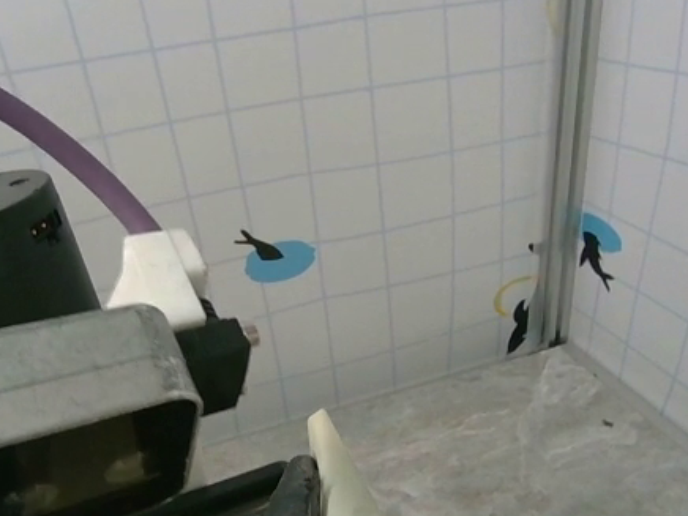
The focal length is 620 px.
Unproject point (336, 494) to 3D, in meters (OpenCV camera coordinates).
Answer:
(-0.001, 0.030, 0.077)

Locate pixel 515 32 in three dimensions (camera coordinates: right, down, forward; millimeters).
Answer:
(192, -254, 705)

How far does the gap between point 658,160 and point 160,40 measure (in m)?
0.527

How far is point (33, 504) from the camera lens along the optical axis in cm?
10.9

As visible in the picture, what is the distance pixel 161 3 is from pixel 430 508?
557mm

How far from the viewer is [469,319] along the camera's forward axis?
2.826ft

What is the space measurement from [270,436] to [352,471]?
68.1cm

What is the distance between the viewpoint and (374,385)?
2.791ft

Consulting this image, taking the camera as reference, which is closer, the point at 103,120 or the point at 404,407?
the point at 103,120

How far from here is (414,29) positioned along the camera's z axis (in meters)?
0.663

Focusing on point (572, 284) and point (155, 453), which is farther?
point (572, 284)

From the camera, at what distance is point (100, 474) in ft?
0.372

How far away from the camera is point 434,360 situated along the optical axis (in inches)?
34.28

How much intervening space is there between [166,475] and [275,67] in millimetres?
558

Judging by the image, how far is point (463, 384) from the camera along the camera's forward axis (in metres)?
0.798

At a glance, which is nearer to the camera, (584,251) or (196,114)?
(196,114)

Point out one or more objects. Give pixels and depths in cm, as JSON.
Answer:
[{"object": "cream handle strip", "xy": [351, 515], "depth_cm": 7.1}]

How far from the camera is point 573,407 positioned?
74.2 centimetres
